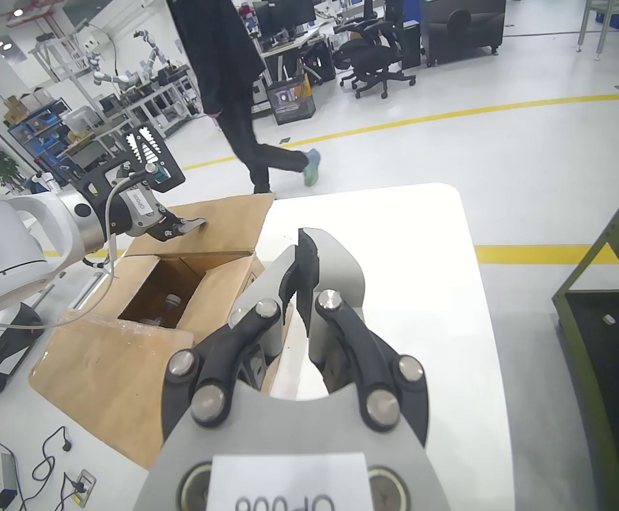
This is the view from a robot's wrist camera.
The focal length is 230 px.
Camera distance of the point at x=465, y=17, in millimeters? Around 2080 mm.
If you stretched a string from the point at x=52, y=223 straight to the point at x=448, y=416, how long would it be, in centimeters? Around 49.4 cm.
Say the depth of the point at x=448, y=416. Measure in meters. Around 0.255 m.
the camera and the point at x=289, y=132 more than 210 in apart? No.
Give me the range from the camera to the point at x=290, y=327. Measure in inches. Around 15.7 in.
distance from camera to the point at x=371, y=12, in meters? Around 2.275 m.
